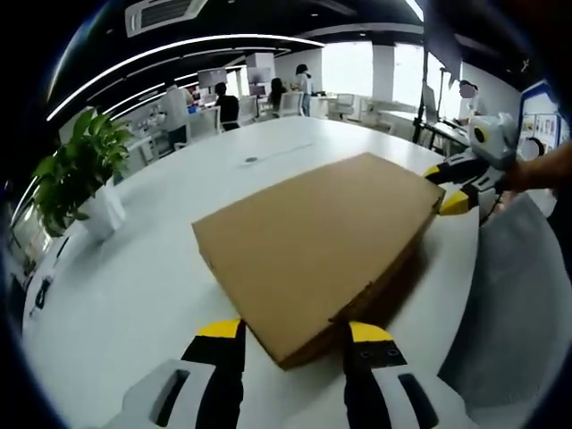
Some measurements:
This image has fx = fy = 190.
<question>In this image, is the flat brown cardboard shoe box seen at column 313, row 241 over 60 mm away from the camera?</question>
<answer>yes</answer>
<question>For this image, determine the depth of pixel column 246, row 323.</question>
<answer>99 mm</answer>
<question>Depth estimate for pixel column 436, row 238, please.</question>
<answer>266 mm</answer>
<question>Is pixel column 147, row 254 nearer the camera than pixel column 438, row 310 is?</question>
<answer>no</answer>
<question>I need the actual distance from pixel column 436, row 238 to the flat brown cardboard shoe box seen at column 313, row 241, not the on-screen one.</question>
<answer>266 mm</answer>
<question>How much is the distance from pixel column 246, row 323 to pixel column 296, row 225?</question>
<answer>86 mm</answer>
